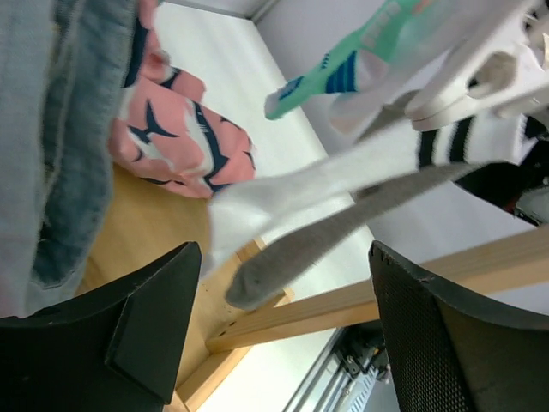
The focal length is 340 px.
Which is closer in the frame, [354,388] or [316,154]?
[354,388]

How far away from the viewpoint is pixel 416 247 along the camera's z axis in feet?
2.88

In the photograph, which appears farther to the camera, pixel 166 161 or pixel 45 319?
pixel 166 161

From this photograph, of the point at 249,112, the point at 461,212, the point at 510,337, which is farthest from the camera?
the point at 461,212

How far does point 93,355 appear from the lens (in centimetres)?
7.0

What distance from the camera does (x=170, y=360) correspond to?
114 millimetres

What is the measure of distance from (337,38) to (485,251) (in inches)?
28.59

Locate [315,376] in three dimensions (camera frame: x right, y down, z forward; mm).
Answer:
(59, 275, 539)

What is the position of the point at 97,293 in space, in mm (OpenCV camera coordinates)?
(-49, 23, 90)

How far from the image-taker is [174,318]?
0.12m

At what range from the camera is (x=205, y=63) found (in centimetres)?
65.1

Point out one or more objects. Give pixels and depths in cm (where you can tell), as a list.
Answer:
- pink cloth [189, 136]: 35.7 cm
- grey sock [343, 232]

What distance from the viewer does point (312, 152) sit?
2.695 ft

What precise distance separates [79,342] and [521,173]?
428mm

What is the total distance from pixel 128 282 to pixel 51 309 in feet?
0.07

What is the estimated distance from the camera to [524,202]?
28.8 cm

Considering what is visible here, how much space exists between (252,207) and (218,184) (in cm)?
28.1

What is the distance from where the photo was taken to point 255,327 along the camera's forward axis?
0.37 m
